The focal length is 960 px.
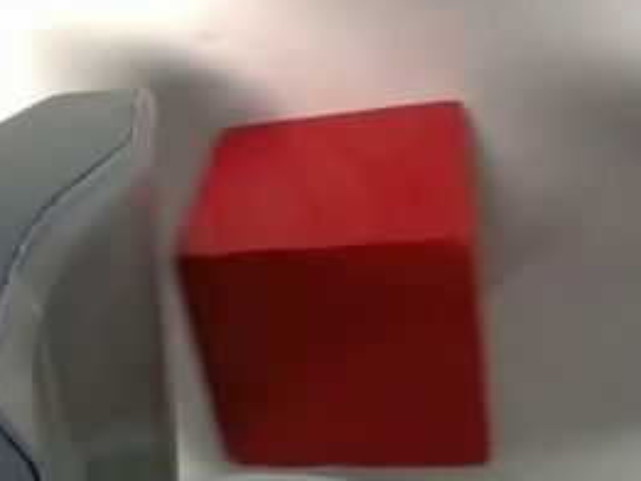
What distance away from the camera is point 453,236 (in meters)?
0.126

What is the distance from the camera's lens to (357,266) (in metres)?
0.128

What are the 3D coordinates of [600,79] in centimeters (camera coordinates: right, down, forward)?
(4.2, -2.5, 15.4)

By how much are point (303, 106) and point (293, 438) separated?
0.054 meters

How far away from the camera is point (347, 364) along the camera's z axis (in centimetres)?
13.5

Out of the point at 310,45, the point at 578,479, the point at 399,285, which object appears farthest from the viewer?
the point at 578,479

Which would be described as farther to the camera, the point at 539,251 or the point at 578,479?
the point at 578,479

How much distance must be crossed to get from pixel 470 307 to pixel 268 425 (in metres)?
0.034

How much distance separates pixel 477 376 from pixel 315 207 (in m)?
0.031

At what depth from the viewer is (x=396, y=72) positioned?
0.511ft

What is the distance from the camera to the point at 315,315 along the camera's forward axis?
132 millimetres

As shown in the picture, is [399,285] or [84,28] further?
[84,28]

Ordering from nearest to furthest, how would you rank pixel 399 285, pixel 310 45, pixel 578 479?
pixel 399 285
pixel 310 45
pixel 578 479

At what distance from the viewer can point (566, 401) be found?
0.190 meters

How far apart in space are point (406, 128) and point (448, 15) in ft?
0.060

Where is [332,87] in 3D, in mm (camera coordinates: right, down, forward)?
(2, -25, 158)

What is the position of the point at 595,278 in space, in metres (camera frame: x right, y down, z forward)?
(0.046, 0.006, 0.174)

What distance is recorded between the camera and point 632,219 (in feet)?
0.548

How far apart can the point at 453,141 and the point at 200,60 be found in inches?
1.69

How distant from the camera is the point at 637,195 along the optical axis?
0.164 meters

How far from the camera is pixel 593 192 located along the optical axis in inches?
6.49
